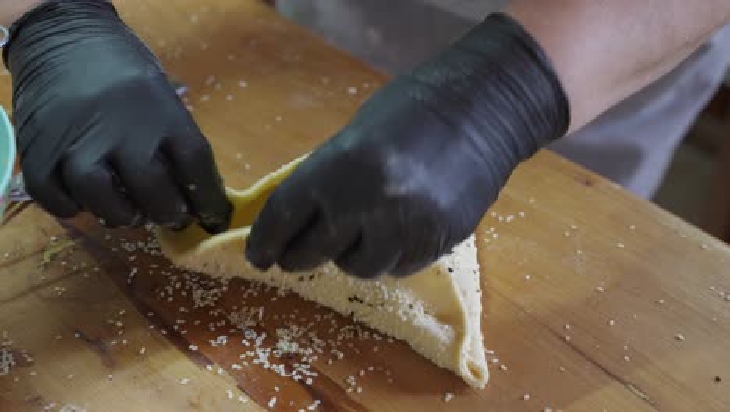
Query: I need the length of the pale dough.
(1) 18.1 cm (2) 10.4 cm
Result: (1)
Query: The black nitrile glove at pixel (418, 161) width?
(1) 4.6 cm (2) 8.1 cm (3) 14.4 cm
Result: (2)
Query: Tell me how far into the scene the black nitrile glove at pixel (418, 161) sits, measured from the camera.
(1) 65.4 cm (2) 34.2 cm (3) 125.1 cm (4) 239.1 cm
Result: (1)
